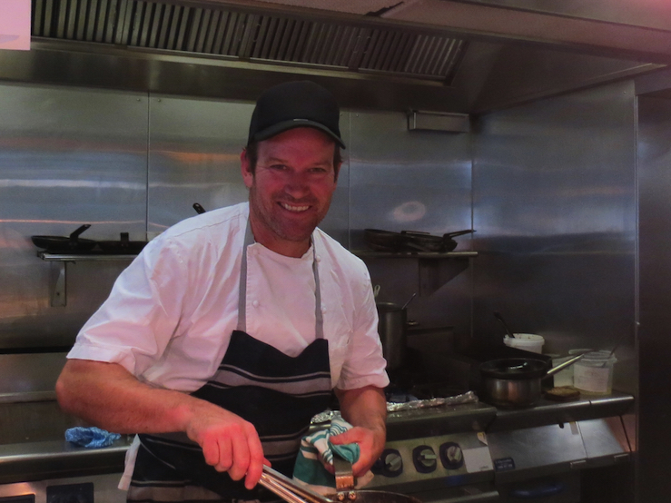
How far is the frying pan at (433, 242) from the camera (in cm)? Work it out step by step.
Edges: (400, 233), (475, 231)
Real span: about 40.6 cm
Span in the image = sqrt((475 - 400)^2 + (233 - 231)^2) = 75 px
Focal length: about 670 px
Depth = focal length * real span / span in the image = 670 * 40.6 / 75 = 362.7 cm
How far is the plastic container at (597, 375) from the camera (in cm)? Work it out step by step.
Edges: (594, 351), (594, 394)
Real span: about 19.6 cm
Span in the image = 394 - 351 = 43 px
Depth = focal length * real span / span in the image = 670 * 19.6 / 43 = 305.4 cm
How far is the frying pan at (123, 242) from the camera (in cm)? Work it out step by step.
Edges: (97, 243), (147, 243)
Real span: about 22.6 cm
Span in the image = 147 - 97 = 50 px
Depth = focal length * real span / span in the image = 670 * 22.6 / 50 = 302.8 cm
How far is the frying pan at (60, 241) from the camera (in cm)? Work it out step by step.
Edges: (31, 239), (91, 225)
Real span: about 27.0 cm
Span in the image = sqrt((91 - 31)^2 + (239 - 225)^2) = 62 px
Depth = focal length * real span / span in the image = 670 * 27.0 / 62 = 291.8 cm
